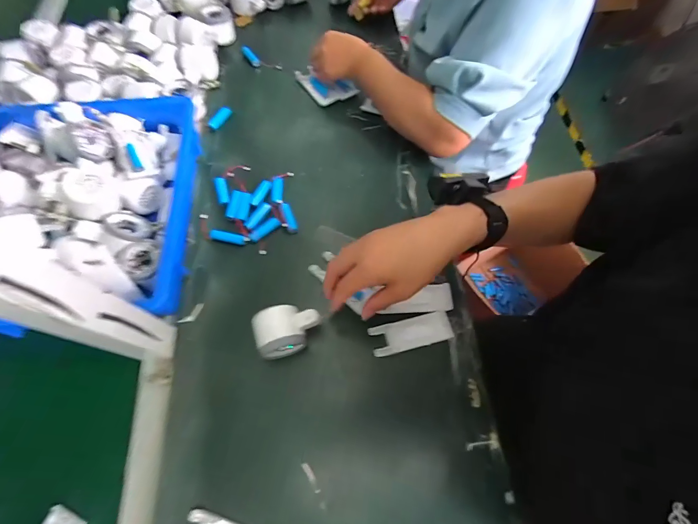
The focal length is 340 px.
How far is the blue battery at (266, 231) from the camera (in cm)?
53.2
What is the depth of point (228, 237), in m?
0.52
